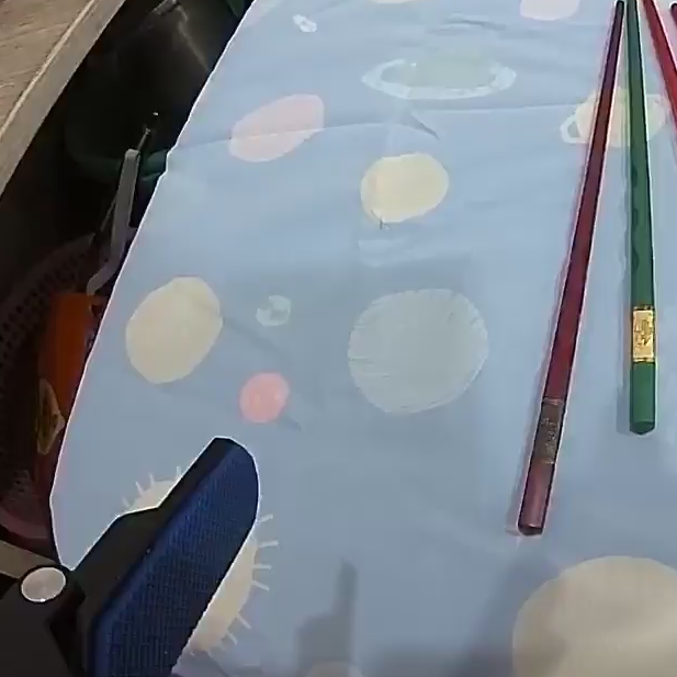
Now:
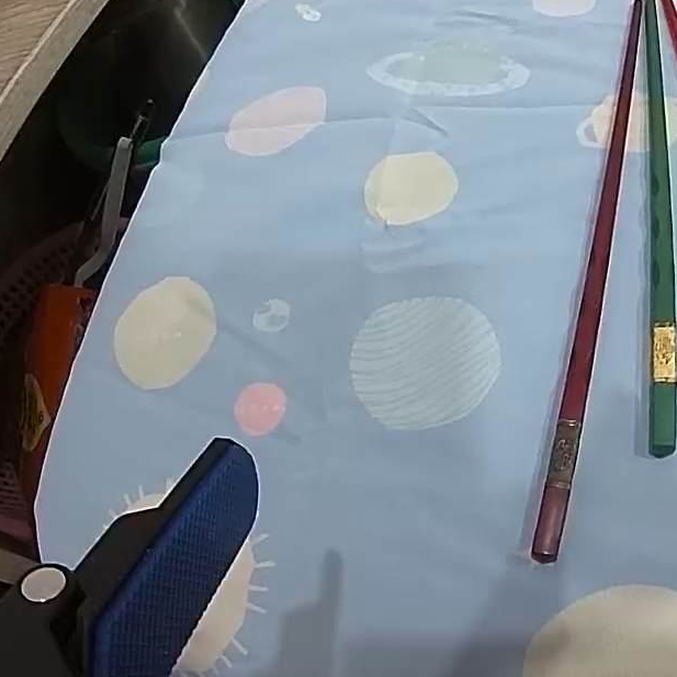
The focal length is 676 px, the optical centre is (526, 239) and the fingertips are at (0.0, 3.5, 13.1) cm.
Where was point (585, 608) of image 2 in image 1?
[571, 578]
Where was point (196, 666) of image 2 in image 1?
[204, 644]
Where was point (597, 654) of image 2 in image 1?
[583, 623]
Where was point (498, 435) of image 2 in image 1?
[487, 416]
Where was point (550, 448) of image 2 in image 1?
[535, 426]
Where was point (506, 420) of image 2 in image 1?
[495, 402]
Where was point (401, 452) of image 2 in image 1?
[395, 436]
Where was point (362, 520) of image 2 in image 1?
[360, 504]
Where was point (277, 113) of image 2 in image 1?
[276, 121]
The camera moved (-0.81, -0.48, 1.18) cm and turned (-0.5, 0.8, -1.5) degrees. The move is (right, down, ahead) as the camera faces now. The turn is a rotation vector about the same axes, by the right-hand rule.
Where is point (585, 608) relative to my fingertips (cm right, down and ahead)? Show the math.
Same point in image 1: (571, 578)
Lens distortion: too large to triangulate
Estimated depth ≈ 15.9 cm
Right of the camera ≈ 1.6 cm
Down from the camera ≈ 9.7 cm
From the fingertips = (right, down, depth) − fingertips = (1.6, 9.7, 15.9) − (0.0, 3.5, 13.1) = (1.6, 6.2, 2.8) cm
Between the fingers? no
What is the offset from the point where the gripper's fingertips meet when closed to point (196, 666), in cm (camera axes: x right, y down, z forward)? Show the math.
Same point in image 1: (204, 644)
Lens distortion: too large to triangulate
Estimated depth ≈ 15.6 cm
Right of the camera ≈ -9.9 cm
Down from the camera ≈ 12.9 cm
From the fingertips = (right, down, depth) − fingertips = (-9.9, 12.9, 15.6) − (0.0, 3.5, 13.1) = (-9.9, 9.4, 2.5) cm
Between the fingers? no
